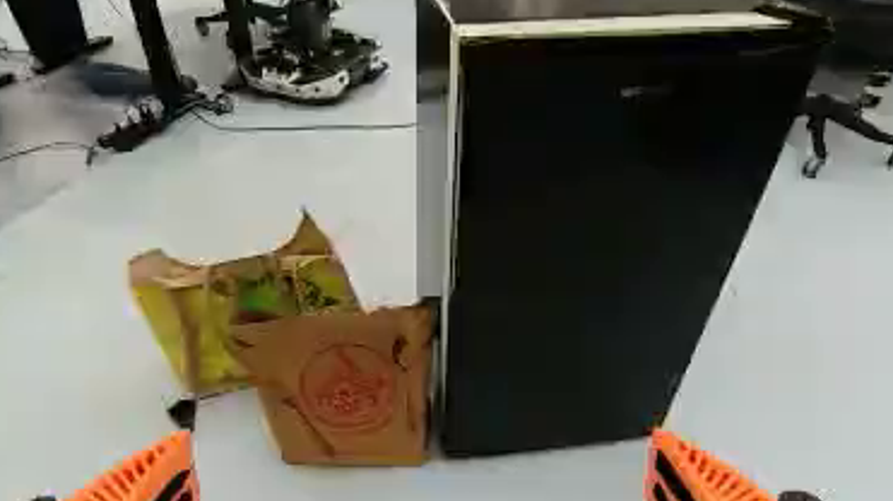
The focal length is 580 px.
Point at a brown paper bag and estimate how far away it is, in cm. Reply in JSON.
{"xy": [340, 379], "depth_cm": 106.1}
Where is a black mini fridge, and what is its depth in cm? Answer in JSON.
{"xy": [610, 109], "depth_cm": 70.3}
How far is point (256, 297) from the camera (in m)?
1.244
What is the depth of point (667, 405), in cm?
112.0
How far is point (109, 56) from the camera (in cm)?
307.5
